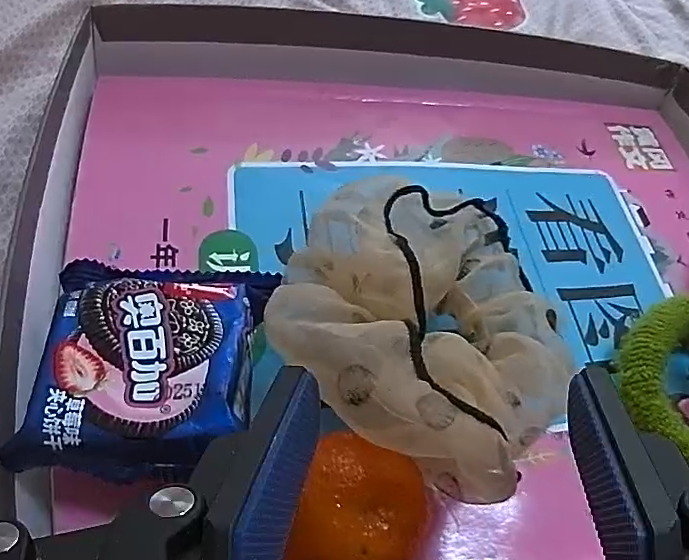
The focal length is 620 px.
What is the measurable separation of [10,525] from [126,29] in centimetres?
21.1

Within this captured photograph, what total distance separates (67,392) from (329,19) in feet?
0.612

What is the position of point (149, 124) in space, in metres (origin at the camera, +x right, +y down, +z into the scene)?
(-0.078, -0.059, 0.229)

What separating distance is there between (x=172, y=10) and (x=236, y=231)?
101mm

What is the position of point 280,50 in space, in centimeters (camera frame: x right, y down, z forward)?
(-3.0, -9.7, 25.1)

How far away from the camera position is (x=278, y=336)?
0.144 m

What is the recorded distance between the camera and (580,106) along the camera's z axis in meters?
0.287

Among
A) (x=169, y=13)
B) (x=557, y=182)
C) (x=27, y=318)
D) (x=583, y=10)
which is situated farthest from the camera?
(x=583, y=10)

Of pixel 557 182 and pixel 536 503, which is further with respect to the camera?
pixel 557 182

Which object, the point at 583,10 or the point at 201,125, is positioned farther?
the point at 583,10

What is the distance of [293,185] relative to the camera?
22.6 cm

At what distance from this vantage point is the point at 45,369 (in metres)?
0.137

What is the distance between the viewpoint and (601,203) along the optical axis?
0.825 ft

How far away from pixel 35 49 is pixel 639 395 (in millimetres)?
276

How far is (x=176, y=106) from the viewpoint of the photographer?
23.7cm

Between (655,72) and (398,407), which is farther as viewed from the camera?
(655,72)

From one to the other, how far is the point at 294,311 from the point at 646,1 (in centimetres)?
39.4

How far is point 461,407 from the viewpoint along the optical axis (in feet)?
0.393

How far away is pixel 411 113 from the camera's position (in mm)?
259

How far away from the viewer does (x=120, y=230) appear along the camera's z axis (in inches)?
7.94

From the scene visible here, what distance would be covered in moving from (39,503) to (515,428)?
0.125 meters

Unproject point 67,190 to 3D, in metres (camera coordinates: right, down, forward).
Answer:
(-0.099, -0.029, 0.201)

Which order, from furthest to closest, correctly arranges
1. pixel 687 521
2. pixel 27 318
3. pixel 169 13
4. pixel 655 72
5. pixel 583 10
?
pixel 583 10 → pixel 655 72 → pixel 169 13 → pixel 27 318 → pixel 687 521
